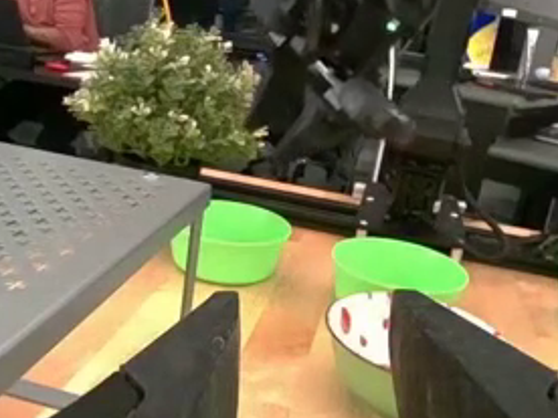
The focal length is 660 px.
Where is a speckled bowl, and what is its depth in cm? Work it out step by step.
Pixel: (356, 322)
Opposite edges: (358, 293), (363, 398)
Span in pixels = √((363 − 358)² + (398 − 293)²) = 105 px
True span ≈ 7.3 cm
Distance = focal length × true span / span in pixels = 660 × 7.3 / 105 = 45.9 cm
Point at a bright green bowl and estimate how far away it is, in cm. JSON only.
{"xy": [381, 263], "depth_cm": 60.1}
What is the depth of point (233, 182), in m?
0.813
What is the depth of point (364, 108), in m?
0.491
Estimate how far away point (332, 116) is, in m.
0.503
